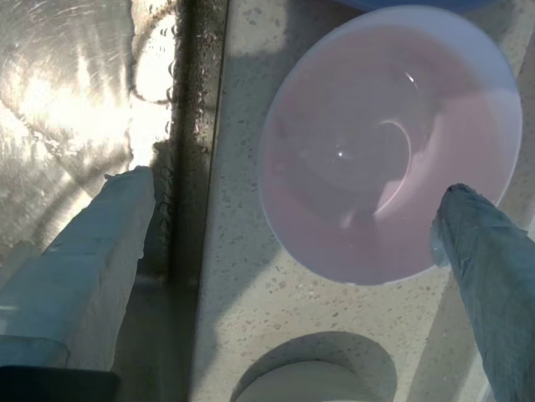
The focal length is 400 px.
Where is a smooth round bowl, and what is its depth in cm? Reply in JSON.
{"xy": [393, 124], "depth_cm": 20.8}
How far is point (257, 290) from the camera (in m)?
0.233
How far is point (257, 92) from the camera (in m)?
0.193
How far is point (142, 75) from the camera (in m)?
0.377
